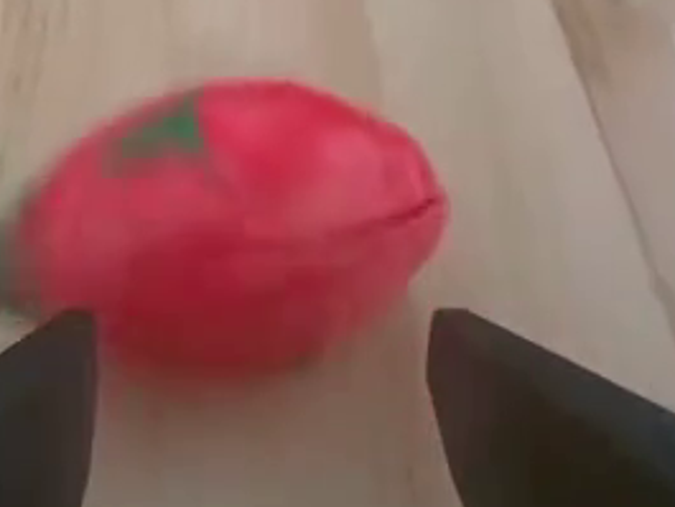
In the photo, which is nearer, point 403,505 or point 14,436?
point 14,436

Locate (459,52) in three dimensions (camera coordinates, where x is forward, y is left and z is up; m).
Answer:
(0.195, -0.027, 0.047)

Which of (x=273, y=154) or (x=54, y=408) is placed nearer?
(x=54, y=408)

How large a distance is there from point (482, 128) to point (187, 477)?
0.10 m

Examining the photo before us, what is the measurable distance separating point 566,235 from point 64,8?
0.12 metres

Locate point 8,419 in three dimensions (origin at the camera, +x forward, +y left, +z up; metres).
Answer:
(0.071, 0.029, -0.015)

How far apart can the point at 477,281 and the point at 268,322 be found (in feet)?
0.17

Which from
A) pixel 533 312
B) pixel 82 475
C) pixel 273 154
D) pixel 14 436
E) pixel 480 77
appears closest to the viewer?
pixel 14 436

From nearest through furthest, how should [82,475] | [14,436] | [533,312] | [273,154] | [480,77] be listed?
1. [14,436]
2. [82,475]
3. [273,154]
4. [533,312]
5. [480,77]

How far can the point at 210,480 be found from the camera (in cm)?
13.4

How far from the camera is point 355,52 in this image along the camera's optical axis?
0.626 feet

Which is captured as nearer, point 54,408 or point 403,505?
point 54,408

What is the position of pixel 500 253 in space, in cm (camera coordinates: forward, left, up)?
(16.5, -3.0, 0.0)

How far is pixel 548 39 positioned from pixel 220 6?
7.8 cm

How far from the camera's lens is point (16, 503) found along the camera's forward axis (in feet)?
0.23

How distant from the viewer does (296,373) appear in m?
0.15

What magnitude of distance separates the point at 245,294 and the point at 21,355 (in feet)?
0.13

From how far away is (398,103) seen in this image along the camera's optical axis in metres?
0.18

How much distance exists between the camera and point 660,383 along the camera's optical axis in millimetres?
155

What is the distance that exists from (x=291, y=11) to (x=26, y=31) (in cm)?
6.3

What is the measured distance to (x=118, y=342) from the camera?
0.416 ft

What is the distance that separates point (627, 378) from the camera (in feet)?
0.51

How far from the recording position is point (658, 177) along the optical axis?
0.594ft
